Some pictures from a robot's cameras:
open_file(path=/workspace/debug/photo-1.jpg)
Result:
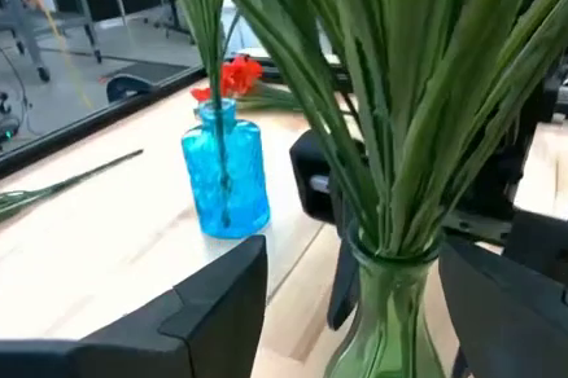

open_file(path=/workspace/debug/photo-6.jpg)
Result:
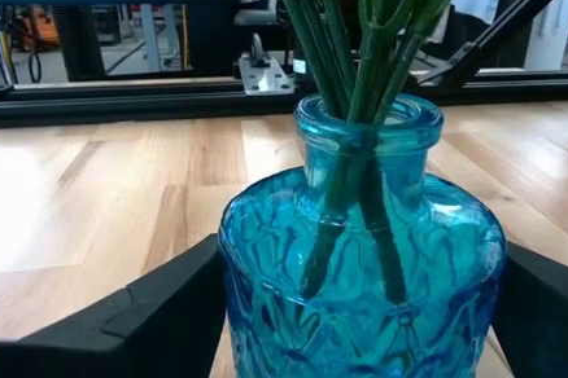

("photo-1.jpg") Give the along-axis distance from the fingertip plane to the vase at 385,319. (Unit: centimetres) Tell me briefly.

About 3.2 cm, forward only.

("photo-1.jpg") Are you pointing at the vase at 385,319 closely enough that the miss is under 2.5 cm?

No

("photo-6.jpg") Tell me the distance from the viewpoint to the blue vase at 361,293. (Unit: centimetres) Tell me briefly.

Close to 7.5 cm.

